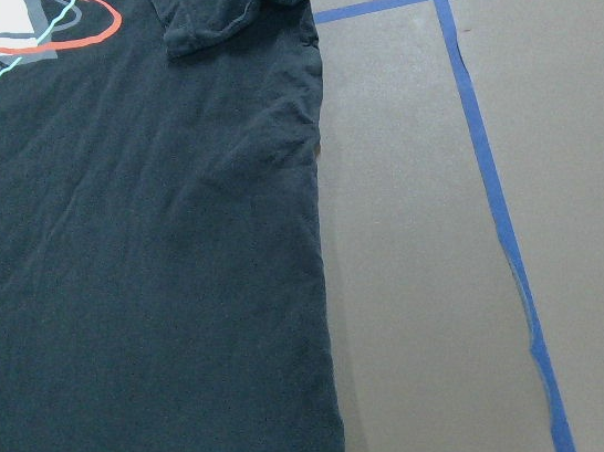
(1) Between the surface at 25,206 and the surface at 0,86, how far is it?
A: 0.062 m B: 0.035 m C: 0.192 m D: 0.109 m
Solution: D
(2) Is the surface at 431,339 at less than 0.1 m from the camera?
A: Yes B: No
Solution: B
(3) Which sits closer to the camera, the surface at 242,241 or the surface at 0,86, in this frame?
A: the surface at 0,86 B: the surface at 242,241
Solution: B
